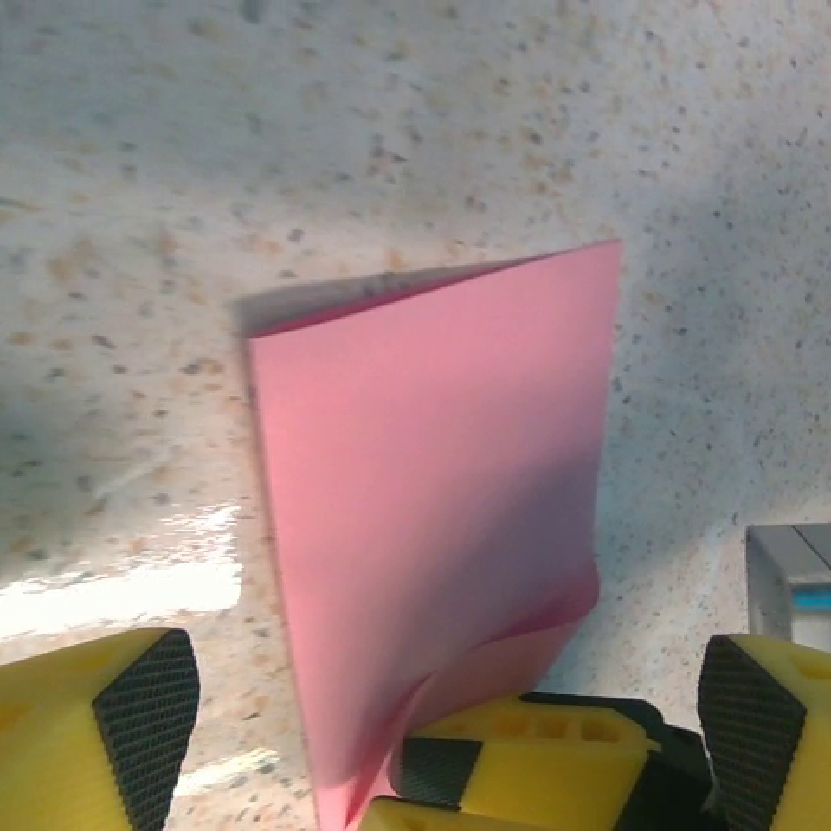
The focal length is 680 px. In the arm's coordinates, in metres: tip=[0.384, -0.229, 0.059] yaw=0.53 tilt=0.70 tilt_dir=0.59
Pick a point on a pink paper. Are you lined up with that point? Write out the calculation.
Pink paper: pixel (431, 419)
Spot straight below the gripper: (286, 516)
Offset right in the image ≈ 0.034 m
Offset up in the image ≈ 0.010 m
Image right, in the arm's axes = (cos(yaw), sin(yaw)) = (cos(0.53), sin(0.53)) = (0.863, 0.506)
Image up, in the arm's axes = (-sin(yaw), cos(yaw)) = (-0.506, 0.863)
Move = offset right × image right + offset up × image up = 0.034 × (0.863, 0.506) + 0.010 × (-0.506, 0.863) = (0.024, 0.026) m
Target = tip + move = (0.384, -0.229) + (0.024, 0.026) = (0.408, -0.203) m
Length of the move = √(0.024² + 0.026²) = 0.035 m
Lined up (within 0.02 m)? 0.035 ≥ 0.02, so no
